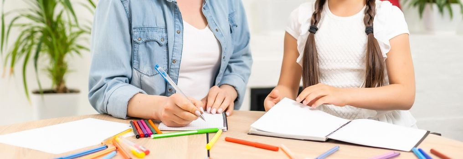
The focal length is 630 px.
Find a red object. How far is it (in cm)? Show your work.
Position in the image: (252, 143)
Edges: (225, 138), (279, 149)
Size in pixels = sqrt((279 - 225)^2 + (149 - 138)^2) = 55 px
Real size ≈ 11.1 cm
Distance = focal length * real size / size in pixels = 630 * 11.1 / 55 = 127.1 cm
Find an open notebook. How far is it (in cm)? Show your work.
Position in the image: (333, 127)
Edges: (254, 123), (423, 138)
Size in pixels = sqrt((423 - 254)^2 + (138 - 123)^2) = 170 px
Real size ≈ 36.8 cm
Distance = focal length * real size / size in pixels = 630 * 36.8 / 170 = 136.4 cm
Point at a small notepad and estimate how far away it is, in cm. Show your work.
Position in the image: (202, 123)
Edges: (159, 129), (226, 120)
Size in pixels = sqrt((226 - 159)^2 + (129 - 120)^2) = 68 px
Real size ≈ 15.6 cm
Distance = focal length * real size / size in pixels = 630 * 15.6 / 68 = 144.5 cm
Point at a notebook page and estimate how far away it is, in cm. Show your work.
Position in the image: (379, 135)
Edges: (330, 135), (421, 137)
Size in pixels = sqrt((421 - 330)^2 + (137 - 135)^2) = 91 px
Real size ≈ 19.0 cm
Distance = focal length * real size / size in pixels = 630 * 19.0 / 91 = 131.5 cm
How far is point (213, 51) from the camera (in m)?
1.713
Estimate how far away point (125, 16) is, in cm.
157.8
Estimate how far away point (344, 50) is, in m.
1.652
